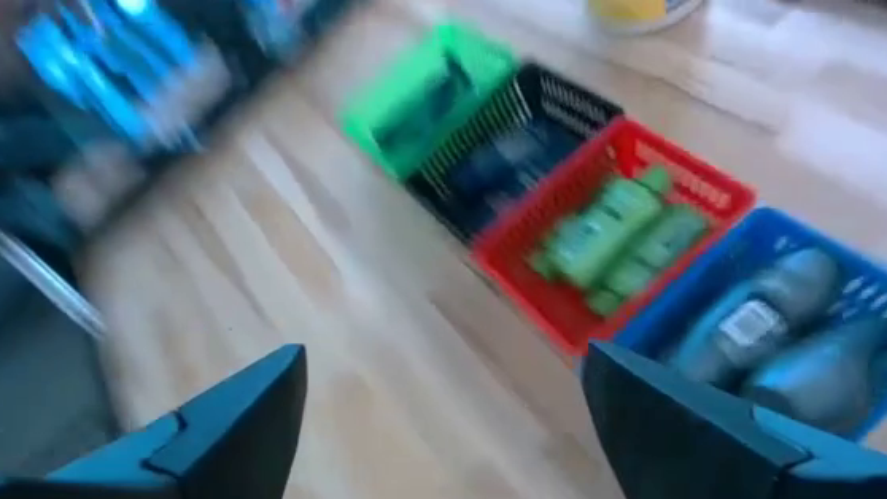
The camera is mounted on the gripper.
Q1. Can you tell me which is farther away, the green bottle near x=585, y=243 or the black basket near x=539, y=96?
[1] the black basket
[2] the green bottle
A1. 1

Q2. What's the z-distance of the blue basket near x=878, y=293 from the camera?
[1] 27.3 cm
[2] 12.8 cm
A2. 1

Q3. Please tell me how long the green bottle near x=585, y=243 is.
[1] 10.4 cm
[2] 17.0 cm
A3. 1

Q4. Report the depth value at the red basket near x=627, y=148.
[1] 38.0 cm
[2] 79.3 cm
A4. 1

